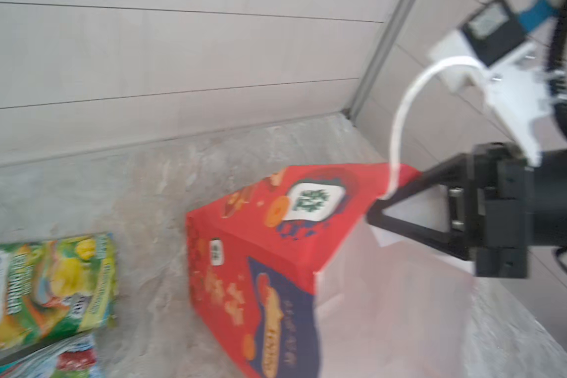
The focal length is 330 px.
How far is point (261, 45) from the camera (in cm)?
59.0
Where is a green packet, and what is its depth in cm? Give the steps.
Position in the image: (37, 289)
Opposite edges: (28, 242), (39, 341)
Size in pixels = √((39 − 28)² + (341 − 242)²) = 100 px
True size ≈ 11.0 cm
Distance from the camera = focal length × true size ÷ size in pixels = 330 × 11.0 ÷ 100 = 36.3 cm
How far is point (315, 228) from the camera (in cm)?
21.3
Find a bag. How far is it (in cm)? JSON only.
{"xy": [298, 313], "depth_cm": 20.0}
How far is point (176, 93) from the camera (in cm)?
57.4
